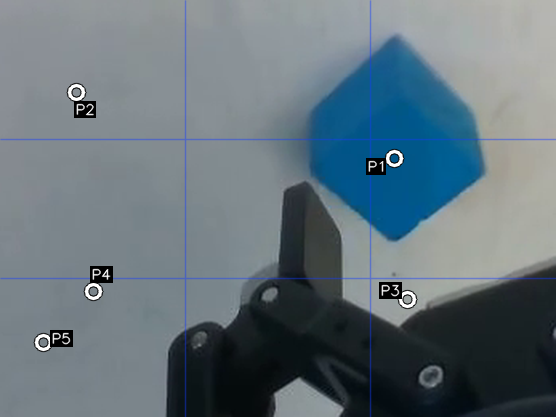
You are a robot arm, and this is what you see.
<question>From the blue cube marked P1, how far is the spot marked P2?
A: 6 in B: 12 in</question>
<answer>A</answer>
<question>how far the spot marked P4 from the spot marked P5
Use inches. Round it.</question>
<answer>2 in</answer>
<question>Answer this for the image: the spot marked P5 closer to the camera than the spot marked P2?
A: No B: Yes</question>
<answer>A</answer>
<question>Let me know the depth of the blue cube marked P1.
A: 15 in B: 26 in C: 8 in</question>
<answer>A</answer>
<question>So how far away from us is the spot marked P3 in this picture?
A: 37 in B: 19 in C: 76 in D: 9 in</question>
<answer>B</answer>
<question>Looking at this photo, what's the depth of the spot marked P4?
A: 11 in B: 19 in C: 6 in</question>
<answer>B</answer>
